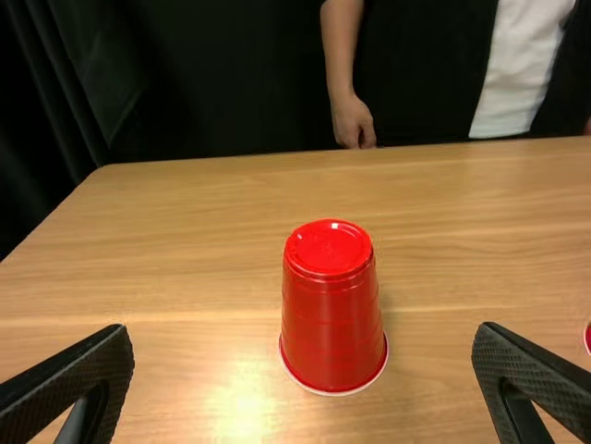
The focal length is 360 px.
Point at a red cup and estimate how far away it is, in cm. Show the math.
Location: (333, 342)
Edge pixels: (315, 221), (340, 394)
Size in pixels = sqrt((340 - 315)**2 + (394 - 221)**2) = 175 px
True size ~ 13.6 cm
Depth = focal length * true size / size in pixels = 360 * 13.6 / 175 = 28.0 cm
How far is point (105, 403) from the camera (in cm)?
7.0
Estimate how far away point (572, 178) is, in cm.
49.9
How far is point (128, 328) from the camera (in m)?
0.347
